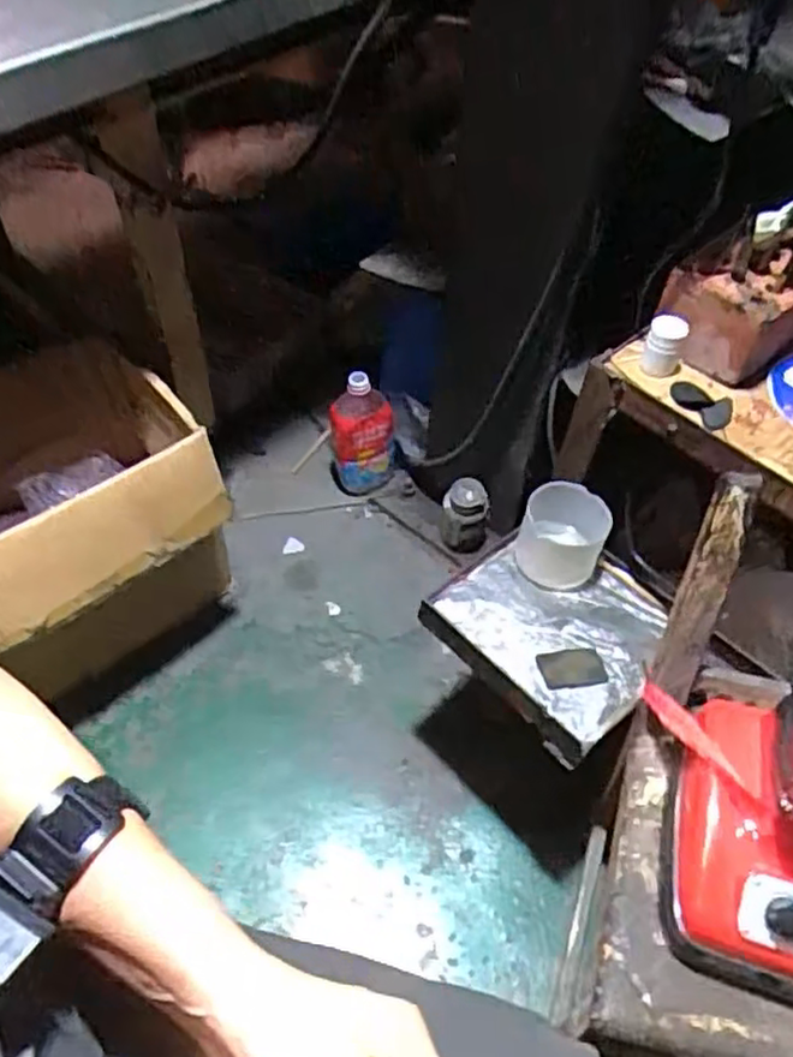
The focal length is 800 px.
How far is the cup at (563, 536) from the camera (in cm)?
86.8
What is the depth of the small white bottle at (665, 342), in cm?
77.5
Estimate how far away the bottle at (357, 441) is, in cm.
121.7
